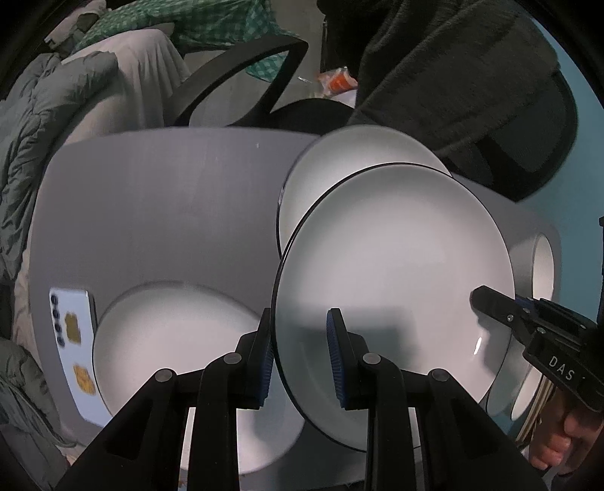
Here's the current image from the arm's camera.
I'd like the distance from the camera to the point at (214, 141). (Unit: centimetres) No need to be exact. Around 16 centimetres.
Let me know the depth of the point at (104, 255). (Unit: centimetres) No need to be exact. Around 14 centimetres.
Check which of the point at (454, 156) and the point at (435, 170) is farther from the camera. The point at (454, 156).
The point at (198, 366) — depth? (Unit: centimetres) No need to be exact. Around 15 centimetres.
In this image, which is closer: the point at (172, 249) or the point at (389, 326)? The point at (389, 326).
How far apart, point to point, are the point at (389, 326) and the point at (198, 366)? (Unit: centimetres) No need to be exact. Around 14 centimetres.
